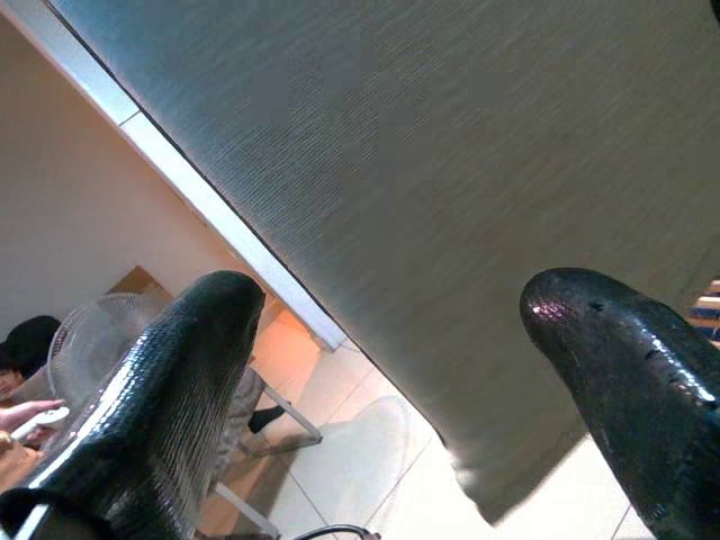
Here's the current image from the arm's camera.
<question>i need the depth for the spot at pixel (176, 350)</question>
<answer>The spot at pixel (176, 350) sits about 68 mm away.</answer>
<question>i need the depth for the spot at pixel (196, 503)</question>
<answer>The spot at pixel (196, 503) sits about 70 mm away.</answer>
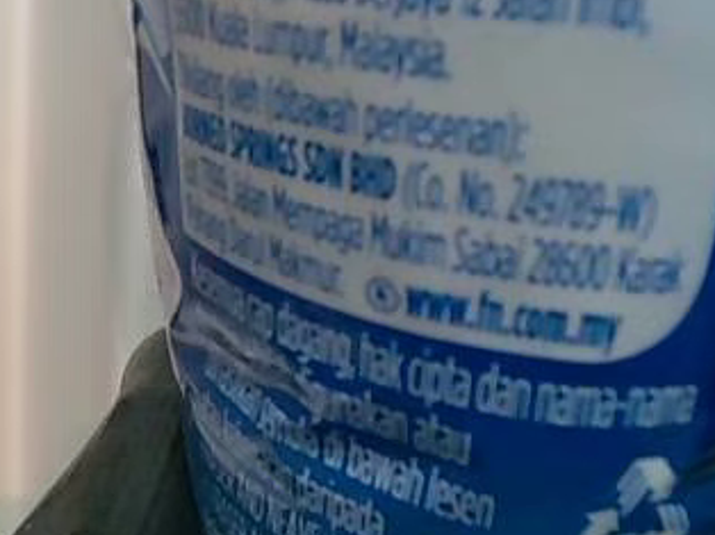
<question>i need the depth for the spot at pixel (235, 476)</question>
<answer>The spot at pixel (235, 476) sits about 63 mm away.</answer>
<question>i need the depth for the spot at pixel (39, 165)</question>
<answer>The spot at pixel (39, 165) sits about 169 mm away.</answer>
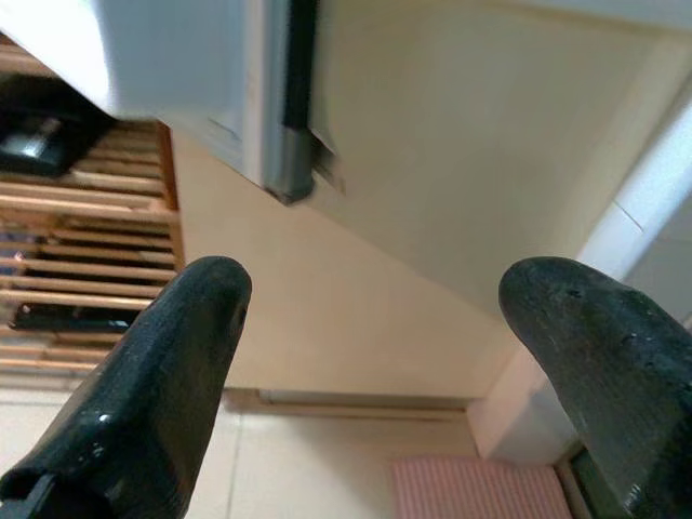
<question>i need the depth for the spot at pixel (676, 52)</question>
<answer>The spot at pixel (676, 52) sits about 417 mm away.</answer>
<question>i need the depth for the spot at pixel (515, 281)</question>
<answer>The spot at pixel (515, 281) sits about 97 mm away.</answer>
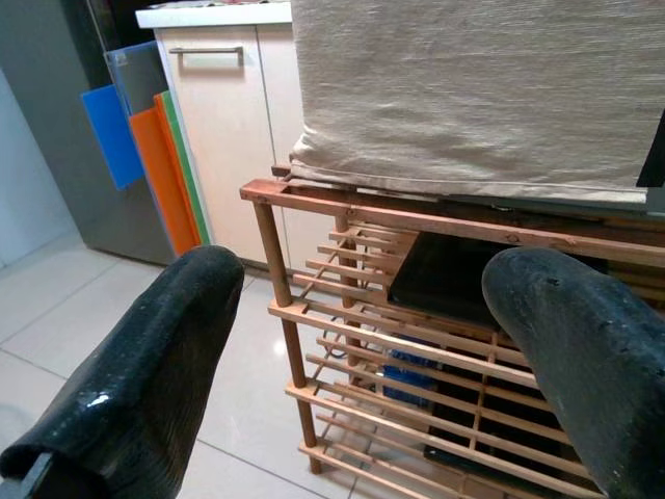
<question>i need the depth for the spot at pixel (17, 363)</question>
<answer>The spot at pixel (17, 363) sits about 1124 mm away.</answer>
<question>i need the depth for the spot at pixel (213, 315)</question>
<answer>The spot at pixel (213, 315) sits about 82 mm away.</answer>
